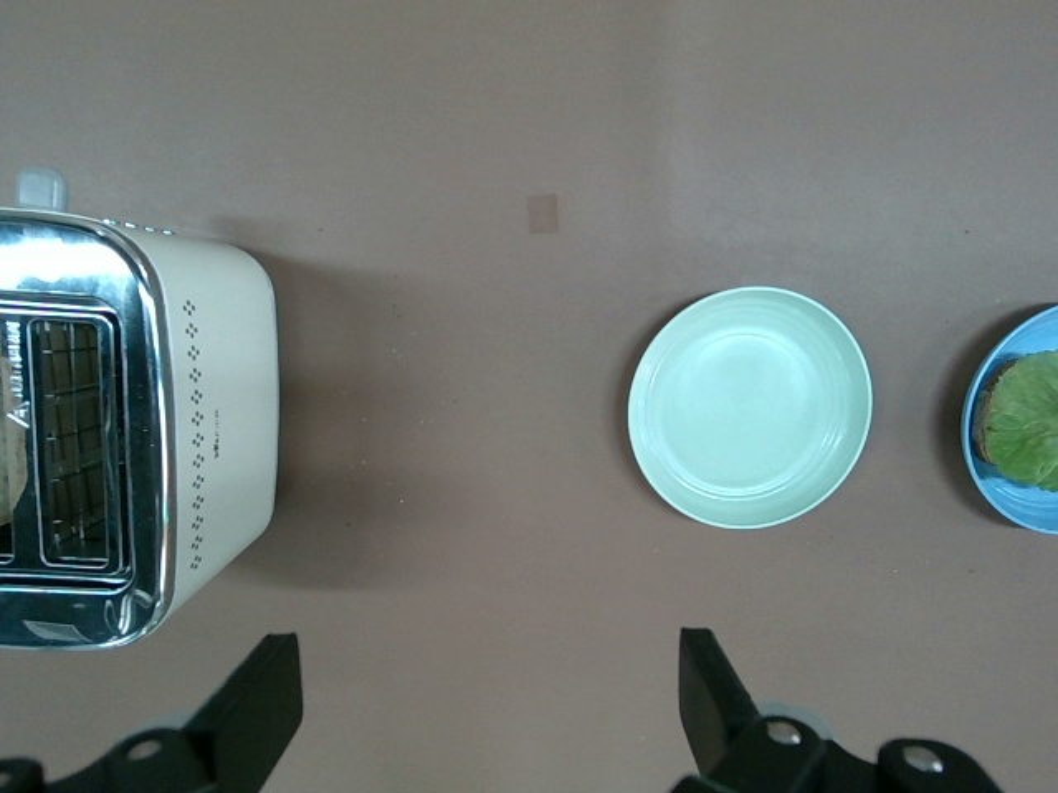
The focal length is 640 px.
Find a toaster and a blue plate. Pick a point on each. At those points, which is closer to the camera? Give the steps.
Toaster: at (141, 362), depth ≈ 34.2 cm
Blue plate: at (1027, 504), depth ≈ 54.0 cm
Depths: 34.2 < 54.0
Answer: toaster
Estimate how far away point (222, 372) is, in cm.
40.9
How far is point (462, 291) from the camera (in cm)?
51.9
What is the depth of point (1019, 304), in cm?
52.9
